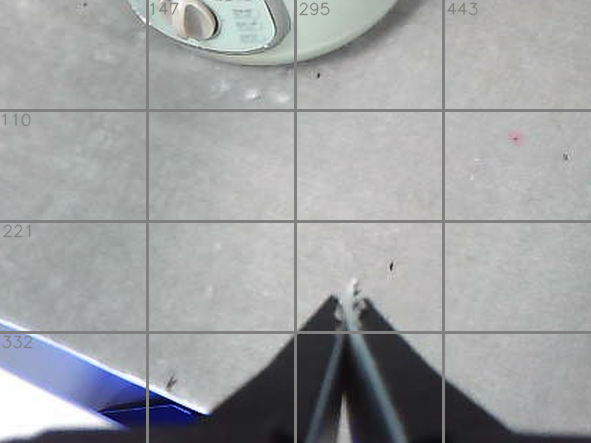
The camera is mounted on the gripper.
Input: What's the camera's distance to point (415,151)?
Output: 0.449 m.
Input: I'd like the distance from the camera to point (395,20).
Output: 0.490 m.
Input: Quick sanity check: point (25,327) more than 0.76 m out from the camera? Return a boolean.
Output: False
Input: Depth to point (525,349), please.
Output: 0.391 m.
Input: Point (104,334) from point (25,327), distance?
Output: 0.055 m.
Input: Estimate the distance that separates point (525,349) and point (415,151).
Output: 0.156 m.
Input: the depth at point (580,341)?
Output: 0.387 m.
